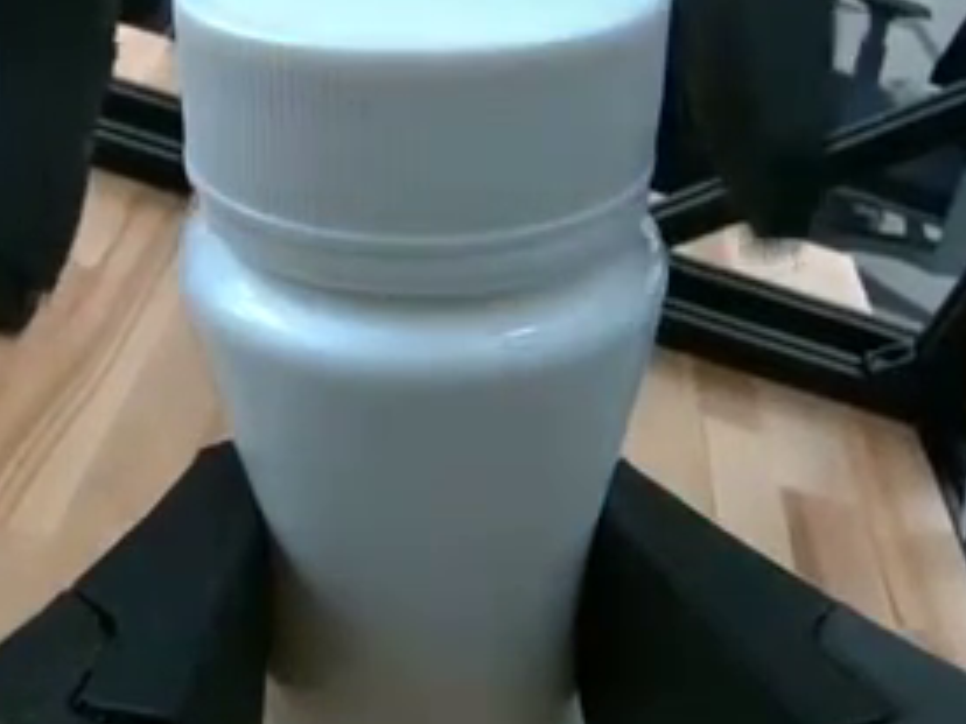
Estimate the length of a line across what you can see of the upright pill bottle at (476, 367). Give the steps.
True size: about 3.1 cm
Opposite edges: (215, 367), (645, 367)
Apparent size = 645 - 215 = 430 px
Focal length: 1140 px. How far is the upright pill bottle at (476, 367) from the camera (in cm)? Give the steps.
Depth = focal length * true size / apparent size = 1140 * 3.1 / 430 = 8.2 cm
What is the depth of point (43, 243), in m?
0.098
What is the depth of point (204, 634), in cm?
6.9
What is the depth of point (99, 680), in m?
0.063
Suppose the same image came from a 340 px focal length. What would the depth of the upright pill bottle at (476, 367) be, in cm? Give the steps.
Depth = focal length * true size / apparent size = 340 * 3.1 / 430 = 2.5 cm
